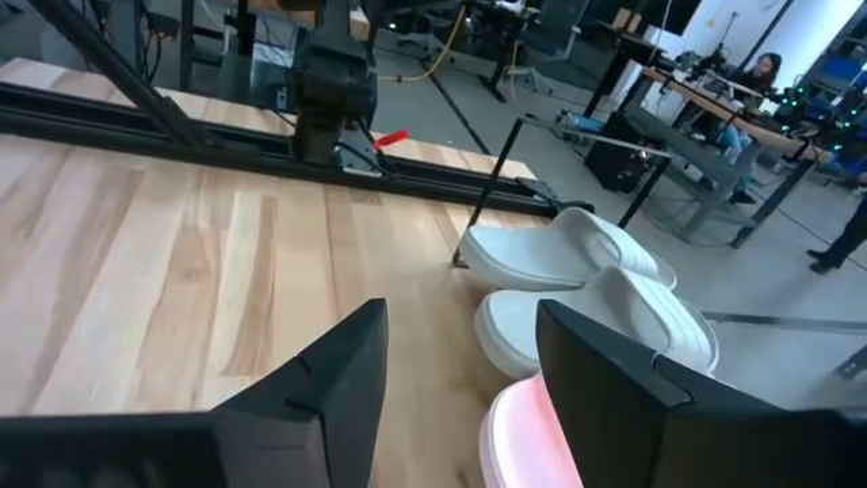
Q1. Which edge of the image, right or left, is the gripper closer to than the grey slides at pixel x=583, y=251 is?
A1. Left

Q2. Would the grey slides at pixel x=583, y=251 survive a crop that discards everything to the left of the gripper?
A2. Yes

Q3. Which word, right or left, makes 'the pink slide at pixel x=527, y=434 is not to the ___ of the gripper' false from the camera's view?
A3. Right

